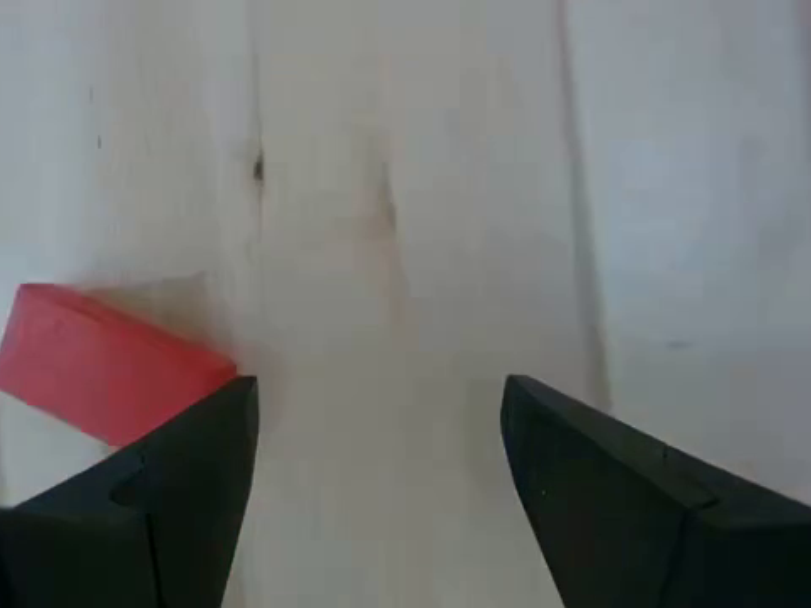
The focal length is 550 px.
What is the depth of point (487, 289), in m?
0.13
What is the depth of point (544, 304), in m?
0.12
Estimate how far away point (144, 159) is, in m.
0.15
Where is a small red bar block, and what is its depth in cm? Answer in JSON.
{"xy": [93, 365], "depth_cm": 13.6}
